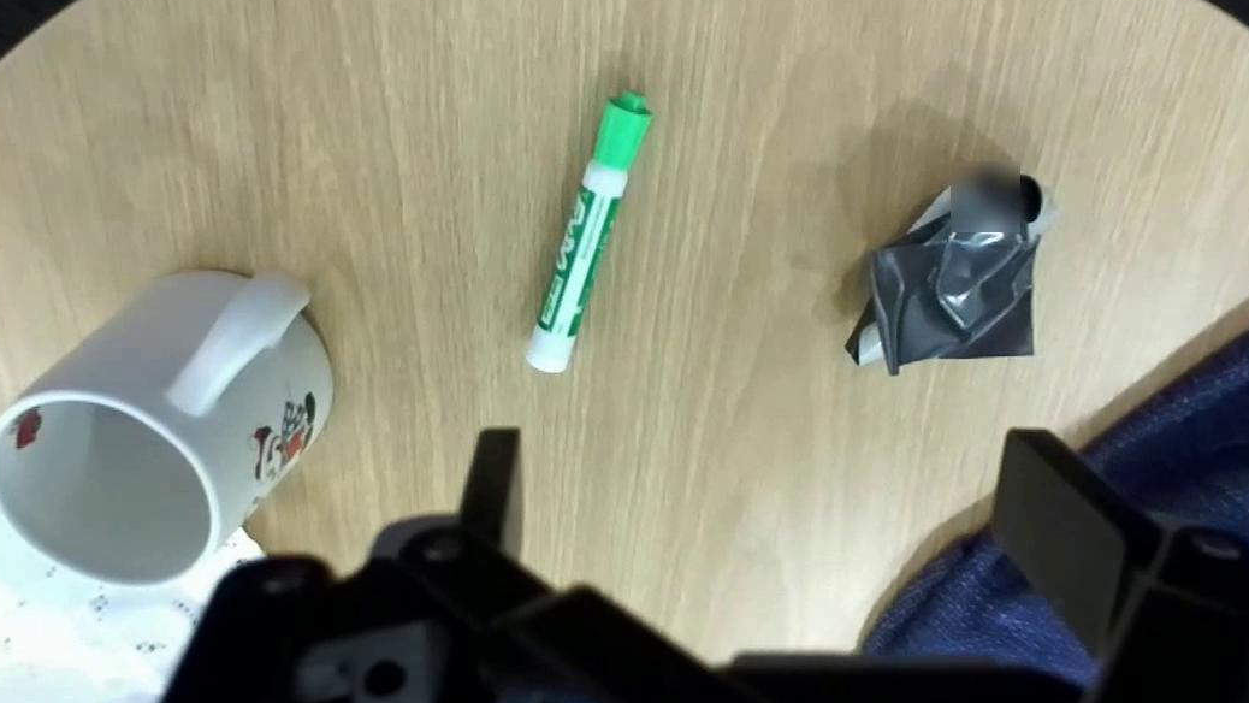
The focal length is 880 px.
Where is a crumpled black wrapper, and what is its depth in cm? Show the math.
Location: (957, 296)
Opposite edges: (938, 358), (956, 181)
Size in the image = √((956 − 938)² + (358 − 181)²) = 178 px
Actual size ≈ 6.6 cm
Depth = focal length × actual size / size in the image = 880 × 6.6 / 178 = 32.6 cm
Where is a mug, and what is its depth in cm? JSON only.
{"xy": [146, 347], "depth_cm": 31.5}
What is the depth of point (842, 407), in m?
0.394
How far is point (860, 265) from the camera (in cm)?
36.3
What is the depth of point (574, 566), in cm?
44.5
